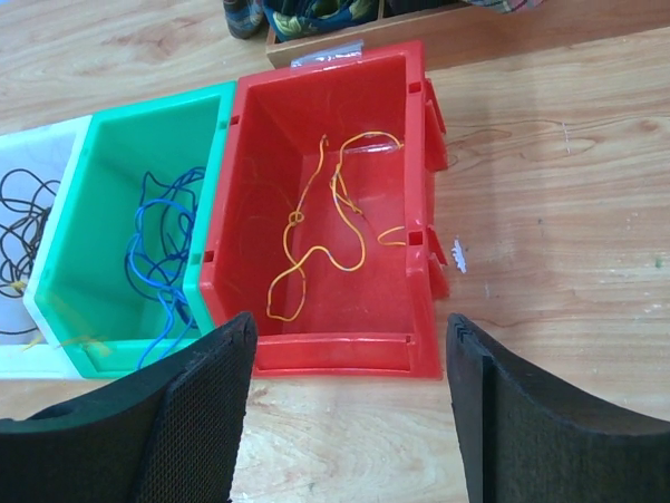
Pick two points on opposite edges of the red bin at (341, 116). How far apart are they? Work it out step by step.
Real span ≈ 17.9 cm
Edge pixels: (323, 64), (323, 374)
Span in pixels = 374 − 64 = 310 px
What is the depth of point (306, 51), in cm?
34.6
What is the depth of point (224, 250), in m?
0.26
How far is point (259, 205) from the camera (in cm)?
29.6
